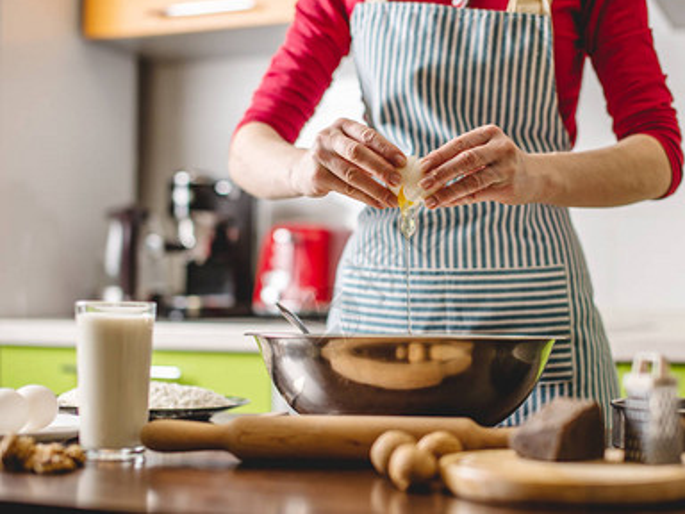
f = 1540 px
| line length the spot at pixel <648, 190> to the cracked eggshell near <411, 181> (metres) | 0.38 |
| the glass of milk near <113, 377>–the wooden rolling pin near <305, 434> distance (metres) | 0.19 |
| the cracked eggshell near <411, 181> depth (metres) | 1.57 |
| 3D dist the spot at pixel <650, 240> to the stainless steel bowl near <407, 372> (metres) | 1.69 |
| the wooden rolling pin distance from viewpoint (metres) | 1.35 |
